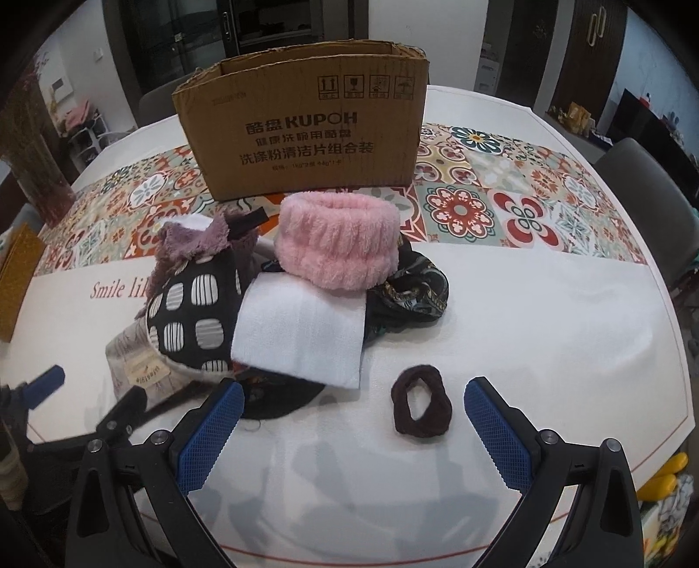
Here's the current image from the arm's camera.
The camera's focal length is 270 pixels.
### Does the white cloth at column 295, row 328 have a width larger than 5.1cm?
Yes.

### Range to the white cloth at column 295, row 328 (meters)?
0.158m.

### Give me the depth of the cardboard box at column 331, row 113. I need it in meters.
0.198m.

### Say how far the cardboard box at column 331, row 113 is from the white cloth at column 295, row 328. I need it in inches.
7.5in.

